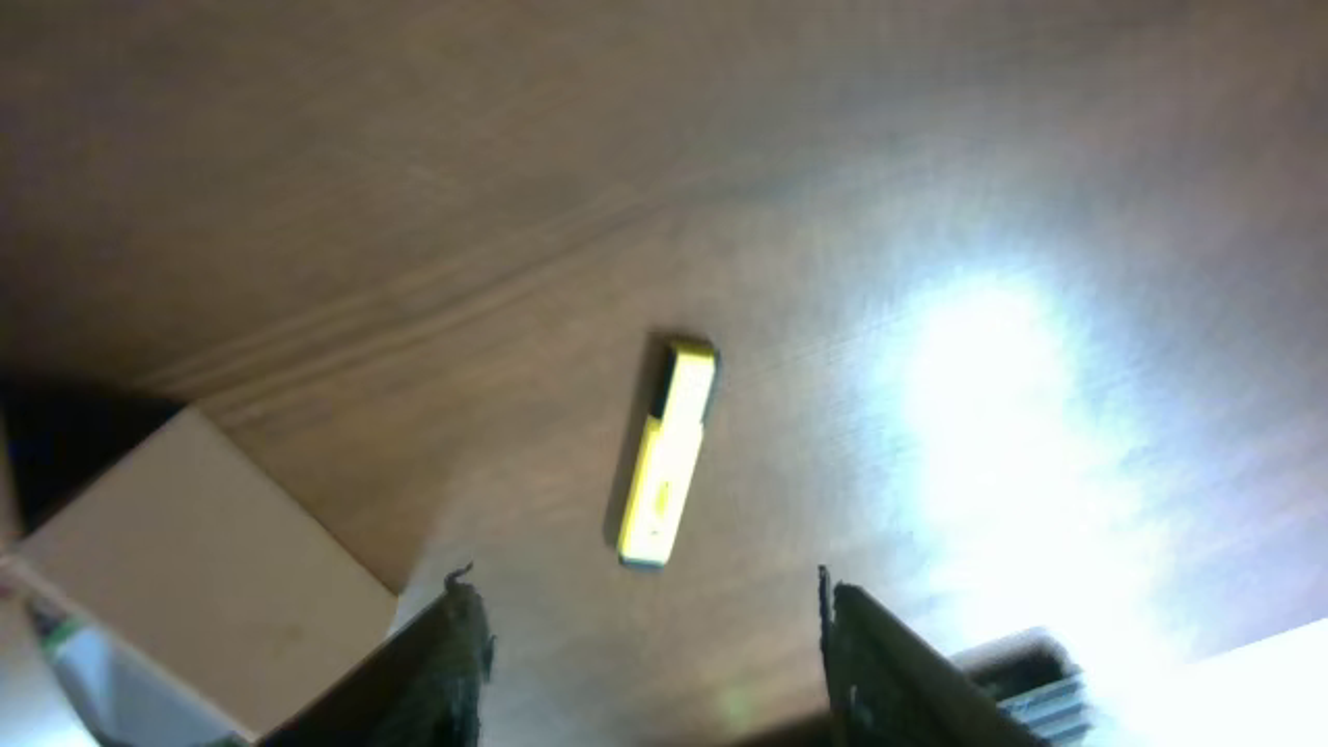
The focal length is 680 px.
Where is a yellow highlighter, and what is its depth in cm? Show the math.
Location: (675, 422)
Opposite edges: (641, 447), (696, 460)
Apparent span = sqrt((696 - 641)**2 + (460 - 447)**2) = 57 px
True span ~ 2.5 cm
Depth = focal length * true span / apparent span = 680 * 2.5 / 57 = 29.8 cm
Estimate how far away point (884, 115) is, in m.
0.259
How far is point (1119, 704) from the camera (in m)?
0.419
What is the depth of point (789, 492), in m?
0.329
